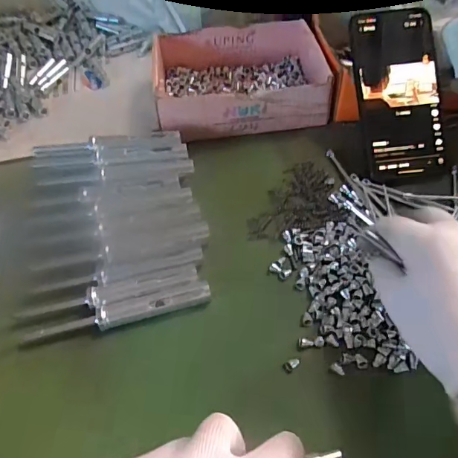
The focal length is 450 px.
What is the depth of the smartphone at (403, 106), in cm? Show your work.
Edge pixels: (386, 10), (406, 180)
Real size across the view ≈ 16.0 cm
Size in the image = √((406 − 386)² + (180 − 10)²) = 171 px
Distance = focal length × real size / size in the image = 450 × 16.0 / 171 = 42.1 cm
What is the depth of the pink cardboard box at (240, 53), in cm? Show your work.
Edge pixels: (153, 89), (330, 69)
Real size across the view ≈ 19.4 cm
Size in the image = √((330 − 153)² + (89 − 69)²) = 178 px
Distance = focal length × real size / size in the image = 450 × 19.4 / 178 = 49.0 cm
